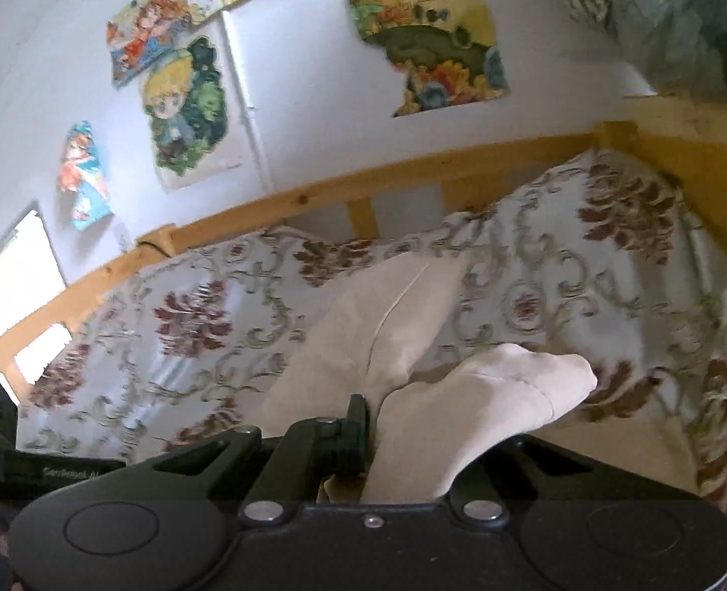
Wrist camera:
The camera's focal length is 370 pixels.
**Which of these is closer to the viewer: the spot at (332, 161) or the spot at (472, 34)?
A: the spot at (332, 161) B: the spot at (472, 34)**
B: the spot at (472, 34)

**Which of these is closer to the viewer: the spot at (632, 434) or the spot at (54, 319)?
A: the spot at (632, 434) B: the spot at (54, 319)**
A: the spot at (632, 434)

**Which of these is closer to the viewer: the spot at (646, 387) or the spot at (477, 112)?
A: the spot at (477, 112) B: the spot at (646, 387)**
B: the spot at (646, 387)

**Tell me the distance between the spot at (332, 161) and the spot at (646, 387).
A: 701 mm B: 375 mm**
A: 701 mm

**What is the depth value of the spot at (284, 128)?
A: 97 mm B: 747 mm C: 378 mm D: 191 mm**
B: 747 mm

